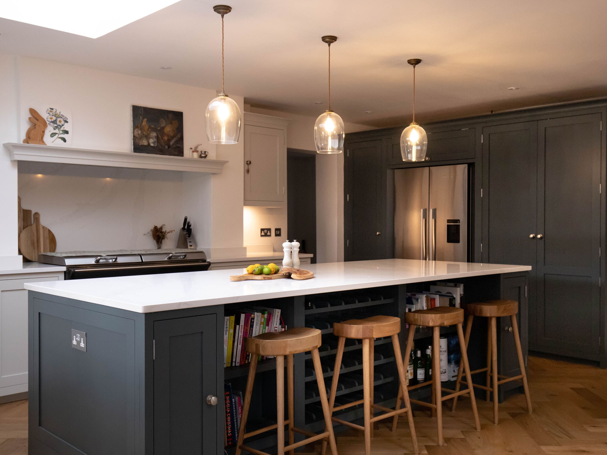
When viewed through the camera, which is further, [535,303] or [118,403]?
[535,303]

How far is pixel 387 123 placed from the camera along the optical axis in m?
6.63

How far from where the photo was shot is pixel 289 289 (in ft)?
8.02

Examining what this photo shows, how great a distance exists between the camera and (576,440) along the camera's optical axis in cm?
299

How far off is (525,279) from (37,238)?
373cm

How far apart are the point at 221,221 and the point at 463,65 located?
8.09 feet

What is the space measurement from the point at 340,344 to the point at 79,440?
4.12ft

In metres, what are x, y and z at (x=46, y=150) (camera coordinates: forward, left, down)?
(3.90, 1.86, -0.56)

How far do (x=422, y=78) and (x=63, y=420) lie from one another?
11.8ft

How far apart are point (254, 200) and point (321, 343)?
2.81 metres

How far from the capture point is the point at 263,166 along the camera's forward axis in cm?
541

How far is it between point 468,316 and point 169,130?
2849 mm

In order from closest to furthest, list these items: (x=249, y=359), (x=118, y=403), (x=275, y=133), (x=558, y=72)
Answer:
(x=118, y=403), (x=249, y=359), (x=558, y=72), (x=275, y=133)

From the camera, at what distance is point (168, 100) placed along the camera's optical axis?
15.2ft

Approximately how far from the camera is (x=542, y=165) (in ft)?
15.9

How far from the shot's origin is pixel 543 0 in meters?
2.90

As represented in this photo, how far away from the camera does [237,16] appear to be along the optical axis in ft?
10.2

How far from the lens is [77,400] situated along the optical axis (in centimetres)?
232

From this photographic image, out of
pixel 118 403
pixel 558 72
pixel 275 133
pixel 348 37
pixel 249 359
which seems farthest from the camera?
pixel 275 133

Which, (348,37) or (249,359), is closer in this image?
(249,359)

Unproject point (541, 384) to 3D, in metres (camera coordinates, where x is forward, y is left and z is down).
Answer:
(4.05, -1.78, 1.18)

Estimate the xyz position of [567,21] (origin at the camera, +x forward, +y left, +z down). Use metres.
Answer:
(3.20, -1.56, -1.22)
